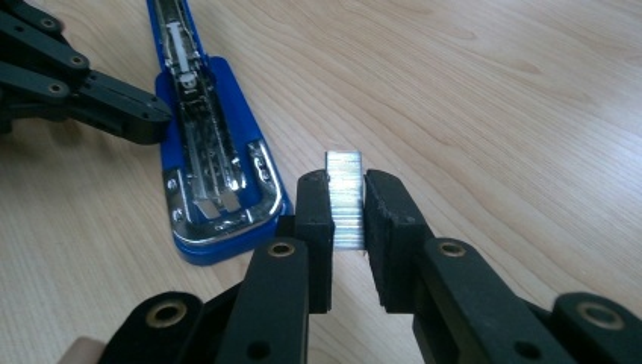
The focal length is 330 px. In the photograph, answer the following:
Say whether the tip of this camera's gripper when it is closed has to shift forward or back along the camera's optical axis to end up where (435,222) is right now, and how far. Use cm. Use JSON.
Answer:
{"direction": "forward", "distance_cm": 5.2}

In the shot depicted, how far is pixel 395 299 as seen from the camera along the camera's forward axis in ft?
0.251

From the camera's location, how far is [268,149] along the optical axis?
17.6cm

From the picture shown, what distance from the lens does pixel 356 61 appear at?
0.751 feet

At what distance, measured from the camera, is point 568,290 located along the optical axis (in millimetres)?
145

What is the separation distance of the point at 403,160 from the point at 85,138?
7.52 inches

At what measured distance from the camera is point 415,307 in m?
0.075

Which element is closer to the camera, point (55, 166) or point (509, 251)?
point (509, 251)

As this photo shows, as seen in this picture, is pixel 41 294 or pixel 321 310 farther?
pixel 41 294

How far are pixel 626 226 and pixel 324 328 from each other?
0.154m

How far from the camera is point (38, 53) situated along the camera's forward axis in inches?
5.79

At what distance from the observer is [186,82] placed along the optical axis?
0.573 ft

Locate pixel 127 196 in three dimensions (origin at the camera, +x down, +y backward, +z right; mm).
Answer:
(8, -177, -104)

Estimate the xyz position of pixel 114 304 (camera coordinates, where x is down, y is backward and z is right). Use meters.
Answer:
(0.055, -0.148, -0.093)

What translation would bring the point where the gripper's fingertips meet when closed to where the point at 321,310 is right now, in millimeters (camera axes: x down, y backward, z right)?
(24, 35, -9)

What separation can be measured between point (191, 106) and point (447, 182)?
0.140 meters

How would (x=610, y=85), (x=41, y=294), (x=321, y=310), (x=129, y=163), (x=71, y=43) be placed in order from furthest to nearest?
(x=71, y=43), (x=610, y=85), (x=129, y=163), (x=41, y=294), (x=321, y=310)

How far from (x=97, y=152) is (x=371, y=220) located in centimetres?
18.2

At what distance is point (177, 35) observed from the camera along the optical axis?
0.197 meters

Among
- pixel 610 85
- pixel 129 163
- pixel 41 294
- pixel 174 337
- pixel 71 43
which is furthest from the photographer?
pixel 71 43

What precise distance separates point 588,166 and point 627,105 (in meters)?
0.061

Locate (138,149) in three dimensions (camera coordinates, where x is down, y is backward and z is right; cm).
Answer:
(-1.9, -19.4, -10.7)

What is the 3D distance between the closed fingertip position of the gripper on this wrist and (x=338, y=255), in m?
0.053

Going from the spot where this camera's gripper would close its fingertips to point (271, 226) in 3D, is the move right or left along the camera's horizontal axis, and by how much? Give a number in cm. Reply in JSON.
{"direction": "left", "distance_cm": 3.2}

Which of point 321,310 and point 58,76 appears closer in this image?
point 321,310

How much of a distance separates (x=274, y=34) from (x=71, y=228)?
183 millimetres

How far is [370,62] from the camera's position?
22.8 centimetres
